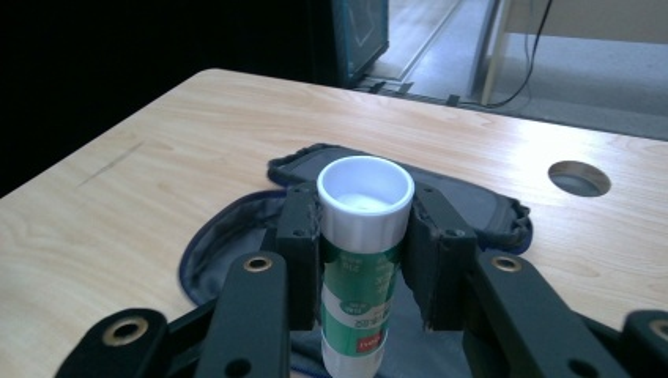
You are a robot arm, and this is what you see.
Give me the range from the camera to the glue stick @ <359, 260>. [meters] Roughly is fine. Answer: roughly 0.09 m
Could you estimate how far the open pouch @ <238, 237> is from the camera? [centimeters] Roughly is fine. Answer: roughly 29 cm
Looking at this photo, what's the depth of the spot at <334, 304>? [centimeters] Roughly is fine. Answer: roughly 11 cm
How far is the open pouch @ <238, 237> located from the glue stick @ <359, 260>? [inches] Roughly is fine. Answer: roughly 9 in
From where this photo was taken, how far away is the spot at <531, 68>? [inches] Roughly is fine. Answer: roughly 67 in
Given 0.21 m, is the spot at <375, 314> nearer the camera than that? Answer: yes
